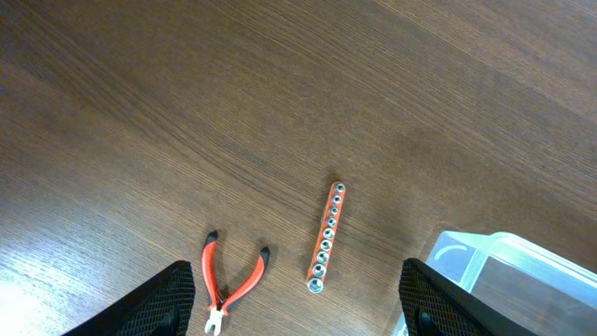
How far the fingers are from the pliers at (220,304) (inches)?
10.6
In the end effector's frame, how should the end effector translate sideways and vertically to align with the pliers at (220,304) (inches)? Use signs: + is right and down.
(-3.3, 7.9)
